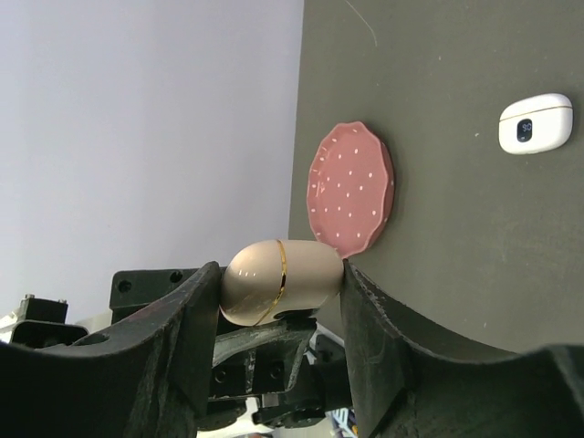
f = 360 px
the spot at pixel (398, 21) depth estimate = 18.0 inches
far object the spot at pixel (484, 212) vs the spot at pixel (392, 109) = the spot at pixel (392, 109)
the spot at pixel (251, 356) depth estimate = 6.9 inches
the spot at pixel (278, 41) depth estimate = 28.7 inches
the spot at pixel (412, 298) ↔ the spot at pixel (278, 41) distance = 22.8 inches
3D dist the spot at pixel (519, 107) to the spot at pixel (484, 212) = 3.9 inches
